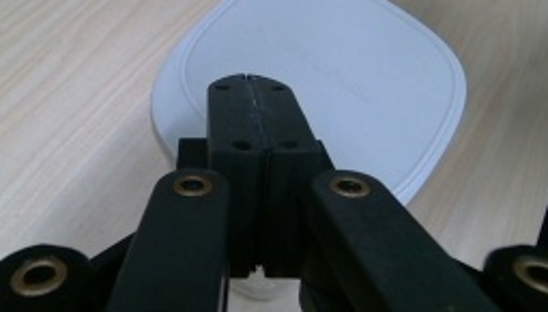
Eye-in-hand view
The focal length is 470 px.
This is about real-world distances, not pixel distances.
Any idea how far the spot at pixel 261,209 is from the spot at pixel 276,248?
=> The estimated distance from the spot at pixel 276,248 to the spot at pixel 261,209 is 0.3 in.
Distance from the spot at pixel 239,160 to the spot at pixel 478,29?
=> The spot at pixel 239,160 lies at a distance from the spot at pixel 478,29 of about 11.7 in.
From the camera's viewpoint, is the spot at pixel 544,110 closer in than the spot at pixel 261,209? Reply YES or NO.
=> NO
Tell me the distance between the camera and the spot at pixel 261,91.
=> The spot at pixel 261,91 is at a depth of 4.2 in.
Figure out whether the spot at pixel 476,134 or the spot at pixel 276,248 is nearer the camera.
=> When the spot at pixel 276,248 and the spot at pixel 476,134 are compared by distance to the camera, the closer is the spot at pixel 276,248.
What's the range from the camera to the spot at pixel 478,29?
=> Looking through the camera, the spot at pixel 478,29 is about 12.9 in away.
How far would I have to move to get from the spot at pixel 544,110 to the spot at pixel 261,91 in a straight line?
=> A string stretched from the spot at pixel 544,110 to the spot at pixel 261,91 would measure 10.3 in.
